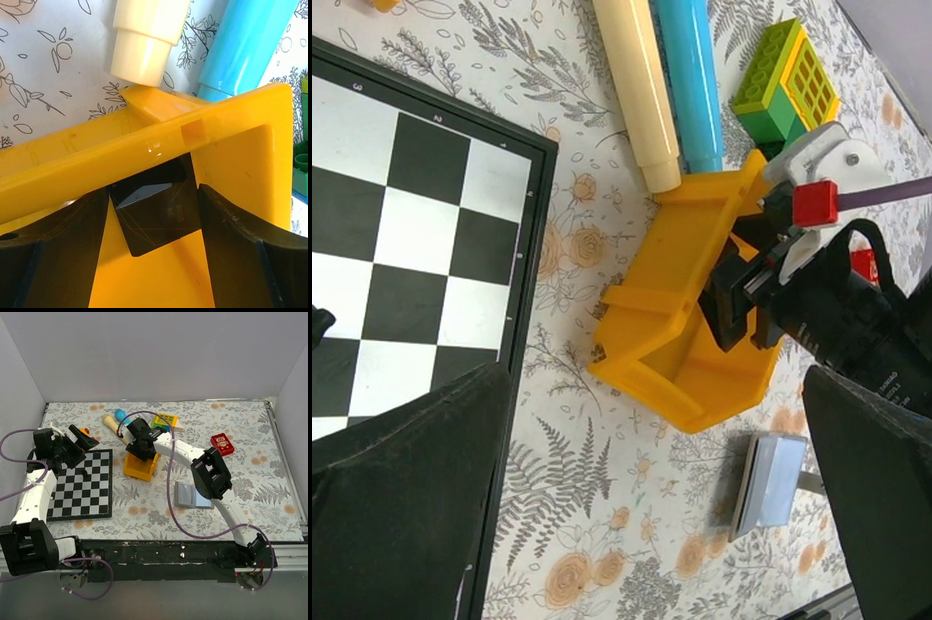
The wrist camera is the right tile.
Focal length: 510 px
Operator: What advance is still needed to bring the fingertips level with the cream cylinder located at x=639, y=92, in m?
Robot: Roughly 0.239 meters.
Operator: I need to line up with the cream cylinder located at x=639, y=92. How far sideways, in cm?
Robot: Estimate: 1.3 centimeters left.
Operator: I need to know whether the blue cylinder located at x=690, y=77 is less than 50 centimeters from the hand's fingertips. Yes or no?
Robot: Yes.
